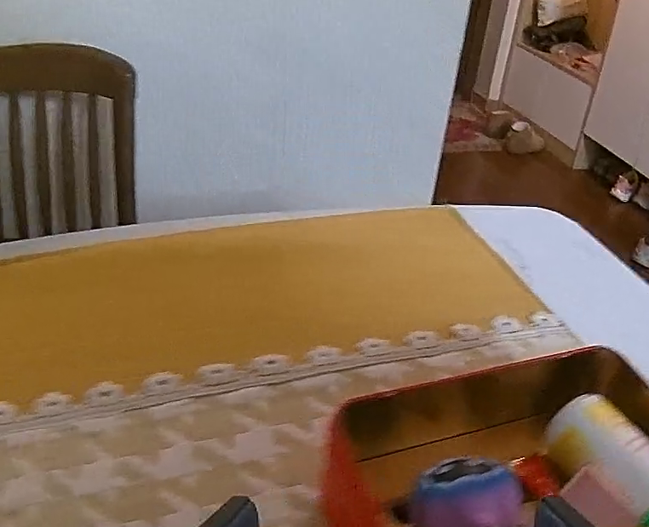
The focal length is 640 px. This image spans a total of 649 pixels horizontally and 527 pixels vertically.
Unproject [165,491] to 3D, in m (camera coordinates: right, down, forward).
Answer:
(-0.084, 0.115, 0.308)

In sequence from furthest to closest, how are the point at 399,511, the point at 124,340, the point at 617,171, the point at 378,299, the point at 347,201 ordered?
1. the point at 617,171
2. the point at 347,201
3. the point at 378,299
4. the point at 124,340
5. the point at 399,511

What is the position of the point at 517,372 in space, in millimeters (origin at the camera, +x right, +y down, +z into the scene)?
(102, 57, 323)

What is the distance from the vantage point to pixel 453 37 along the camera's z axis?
1.247 metres

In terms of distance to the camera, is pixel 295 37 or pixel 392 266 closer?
pixel 392 266

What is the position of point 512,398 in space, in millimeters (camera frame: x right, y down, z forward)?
(104, 74, 337)

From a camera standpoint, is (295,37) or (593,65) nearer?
(295,37)

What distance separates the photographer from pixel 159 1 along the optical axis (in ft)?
3.339

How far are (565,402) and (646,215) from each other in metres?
2.258

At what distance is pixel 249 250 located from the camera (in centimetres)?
49.4

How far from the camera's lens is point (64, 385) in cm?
36.3

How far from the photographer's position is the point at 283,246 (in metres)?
0.502

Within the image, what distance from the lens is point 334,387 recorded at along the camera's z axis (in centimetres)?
38.0

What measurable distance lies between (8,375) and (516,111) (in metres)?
2.887

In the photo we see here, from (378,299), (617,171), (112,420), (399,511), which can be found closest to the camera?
(399,511)

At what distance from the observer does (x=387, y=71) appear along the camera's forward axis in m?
1.245

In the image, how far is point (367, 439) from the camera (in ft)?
1.018

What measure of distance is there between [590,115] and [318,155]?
1633 mm

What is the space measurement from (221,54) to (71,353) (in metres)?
0.851

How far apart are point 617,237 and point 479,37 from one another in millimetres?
1323

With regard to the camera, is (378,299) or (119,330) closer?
(119,330)

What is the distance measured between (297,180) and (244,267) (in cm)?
86.2

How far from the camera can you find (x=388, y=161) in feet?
4.492
